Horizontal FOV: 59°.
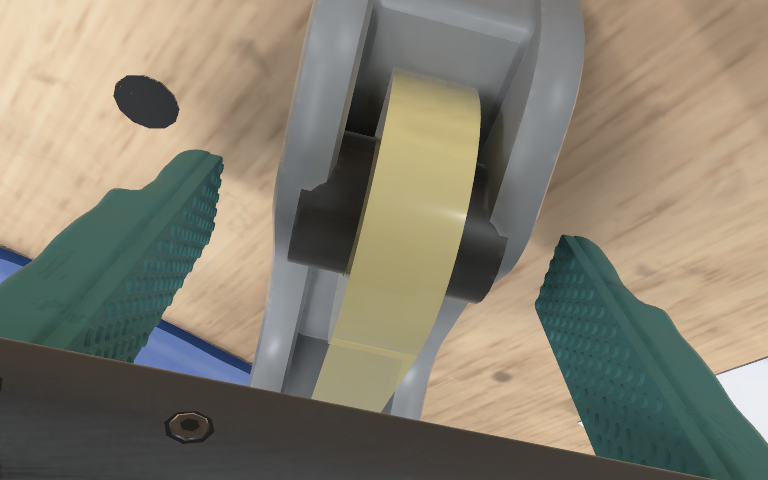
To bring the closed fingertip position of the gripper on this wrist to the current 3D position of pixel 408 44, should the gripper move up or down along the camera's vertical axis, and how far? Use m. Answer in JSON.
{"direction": "up", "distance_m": 0.041}

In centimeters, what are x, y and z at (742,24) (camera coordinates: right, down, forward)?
(8.4, -5.0, 15.8)

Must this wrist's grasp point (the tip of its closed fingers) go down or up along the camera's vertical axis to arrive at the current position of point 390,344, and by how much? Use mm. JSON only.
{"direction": "down", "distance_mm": 24}

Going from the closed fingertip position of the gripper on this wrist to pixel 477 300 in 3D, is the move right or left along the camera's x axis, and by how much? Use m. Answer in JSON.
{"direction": "right", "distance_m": 0.021}

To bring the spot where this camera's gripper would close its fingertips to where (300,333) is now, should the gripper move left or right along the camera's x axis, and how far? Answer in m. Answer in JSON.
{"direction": "left", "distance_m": 0.030}

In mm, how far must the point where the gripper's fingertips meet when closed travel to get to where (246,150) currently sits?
52

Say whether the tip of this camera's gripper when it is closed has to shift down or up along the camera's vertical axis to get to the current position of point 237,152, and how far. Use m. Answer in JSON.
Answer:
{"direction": "up", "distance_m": 0.025}

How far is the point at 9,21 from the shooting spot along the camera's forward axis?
17.9cm

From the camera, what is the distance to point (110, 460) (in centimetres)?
6.0

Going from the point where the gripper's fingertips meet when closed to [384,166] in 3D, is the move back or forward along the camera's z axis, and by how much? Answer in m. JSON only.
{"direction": "back", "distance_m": 0.057}

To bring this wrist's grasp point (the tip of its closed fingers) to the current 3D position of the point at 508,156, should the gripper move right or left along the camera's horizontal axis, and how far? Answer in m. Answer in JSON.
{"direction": "right", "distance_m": 0.026}

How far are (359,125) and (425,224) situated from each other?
4.5 centimetres

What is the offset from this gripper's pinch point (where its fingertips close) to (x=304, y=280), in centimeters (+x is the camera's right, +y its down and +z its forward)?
(-2.3, 1.3, 0.7)

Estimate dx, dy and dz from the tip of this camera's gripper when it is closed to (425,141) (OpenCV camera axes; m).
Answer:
(0.008, -0.018, -0.054)

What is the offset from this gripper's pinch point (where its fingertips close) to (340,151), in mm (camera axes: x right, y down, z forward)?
(-10, -18, -39)

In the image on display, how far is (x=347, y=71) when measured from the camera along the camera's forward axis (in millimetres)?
136

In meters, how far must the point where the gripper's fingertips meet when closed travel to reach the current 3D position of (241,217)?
0.06

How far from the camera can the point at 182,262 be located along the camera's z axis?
0.15 metres

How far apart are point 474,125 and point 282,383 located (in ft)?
0.39

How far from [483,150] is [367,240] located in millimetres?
50
